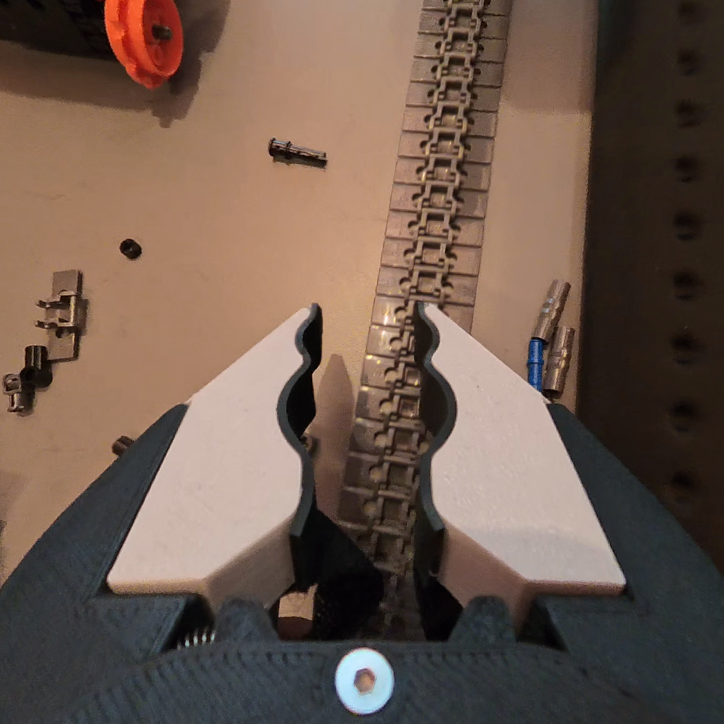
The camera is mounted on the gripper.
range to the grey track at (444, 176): 0.191 m
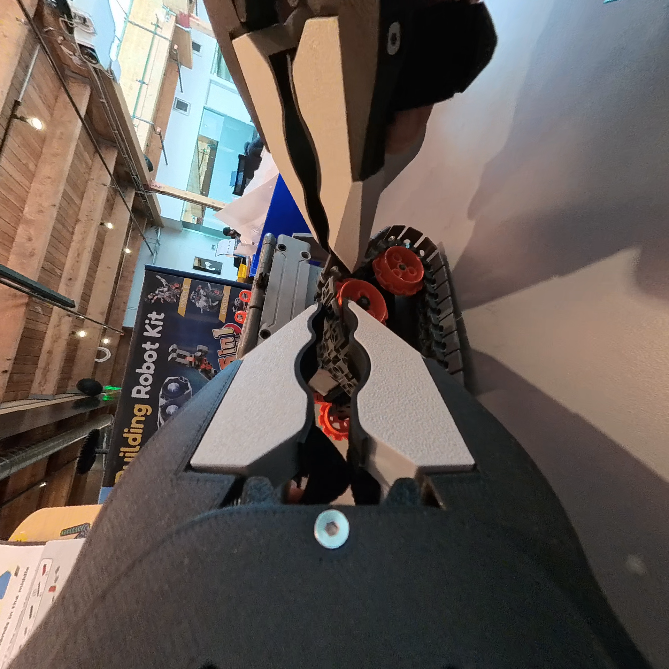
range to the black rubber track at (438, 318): 0.177 m
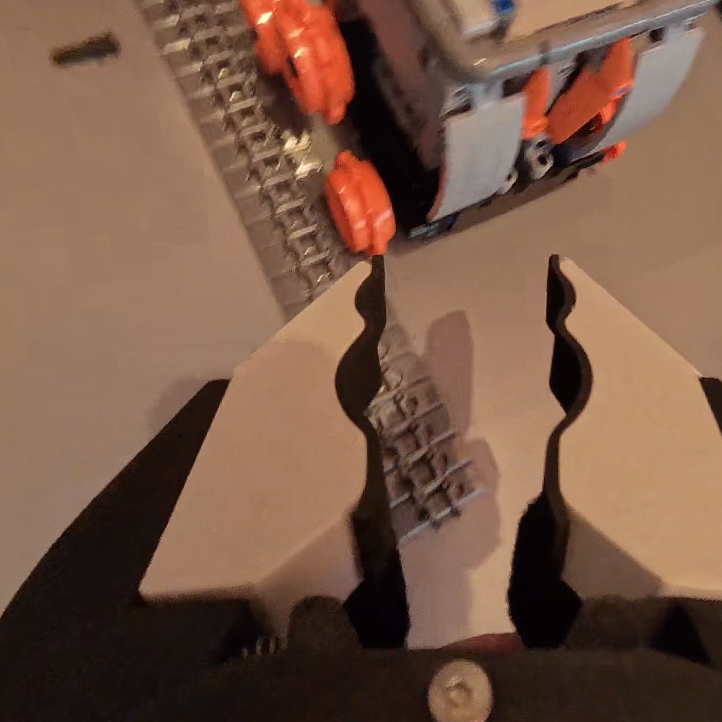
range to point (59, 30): 0.243 m
